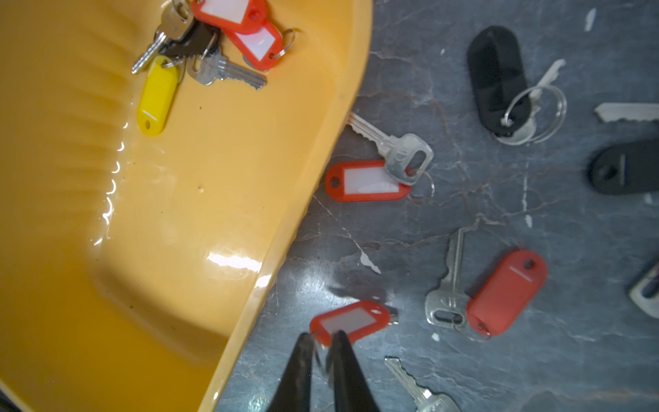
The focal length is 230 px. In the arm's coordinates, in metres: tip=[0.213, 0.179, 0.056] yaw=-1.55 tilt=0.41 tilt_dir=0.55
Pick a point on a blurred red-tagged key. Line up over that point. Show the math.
Blurred red-tagged key: pixel (351, 319)
Spot straight below the gripper: (341, 282)
Gap right in the picture ≈ 0.009 m
Gap up in the picture ≈ -0.007 m
Picture right, in the arm's axes = (cos(yaw), sin(yaw)) = (cos(-1.55), sin(-1.55)) = (0.021, -1.000)
Picture up, in the arm's axes = (-sin(yaw), cos(yaw)) = (1.000, 0.021)
Move = gap right · picture right + gap up · picture up = 0.009 · (0.021, -1.000) + (-0.007) · (1.000, 0.021) = (-0.007, -0.009) m
Target = tip + move = (0.213, 0.179) + (-0.007, -0.009) = (0.206, 0.170) m
Distance to move = √((-0.007)² + (-0.009)²) = 0.011 m
Already lined up (within 0.02 m)? 0.011 < 0.02, so yes
